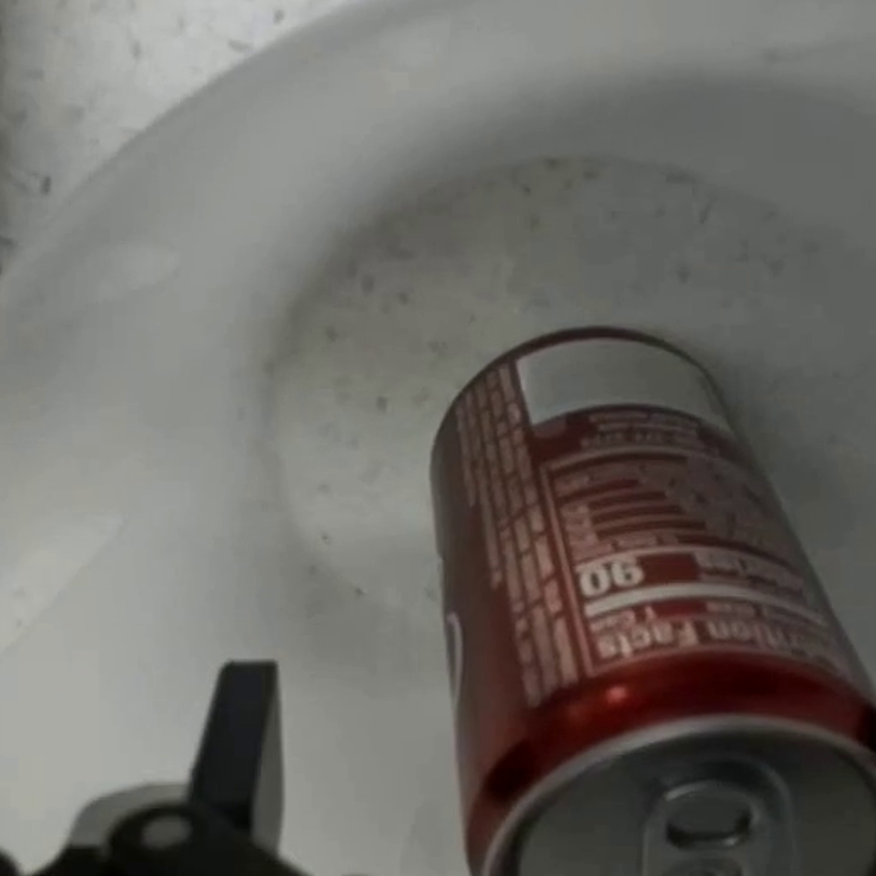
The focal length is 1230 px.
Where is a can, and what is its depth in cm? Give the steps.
Location: (694, 821)
Endpoints: (450, 671), (844, 634)
Size in pixels = √((844 - 450)² + (671 - 634)²) = 396 px
Actual size ≈ 5.2 cm
Depth = focal length × actual size / size in pixels = 1230 × 5.2 / 396 = 16.2 cm
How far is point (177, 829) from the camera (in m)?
0.11
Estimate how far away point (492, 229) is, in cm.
21.4
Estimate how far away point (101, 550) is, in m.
0.21
